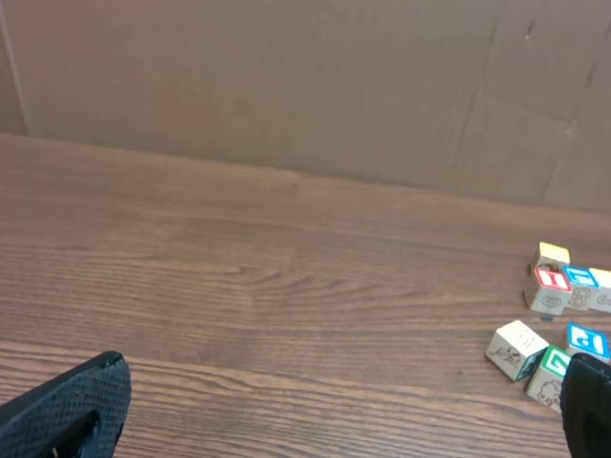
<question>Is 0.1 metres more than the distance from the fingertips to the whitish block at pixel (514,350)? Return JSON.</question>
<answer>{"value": false}</answer>
